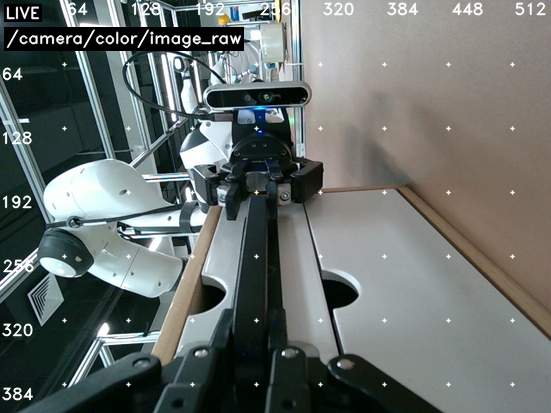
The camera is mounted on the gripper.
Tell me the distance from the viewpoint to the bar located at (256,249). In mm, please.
186

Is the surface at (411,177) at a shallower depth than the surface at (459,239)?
No

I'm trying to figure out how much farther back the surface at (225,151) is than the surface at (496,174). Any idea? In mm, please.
236

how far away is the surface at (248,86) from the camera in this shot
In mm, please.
335

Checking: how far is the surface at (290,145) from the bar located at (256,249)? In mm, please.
203

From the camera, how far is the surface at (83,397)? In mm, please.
95

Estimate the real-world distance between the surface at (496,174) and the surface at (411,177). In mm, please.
130

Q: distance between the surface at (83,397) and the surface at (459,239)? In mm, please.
242

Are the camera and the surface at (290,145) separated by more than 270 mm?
Yes

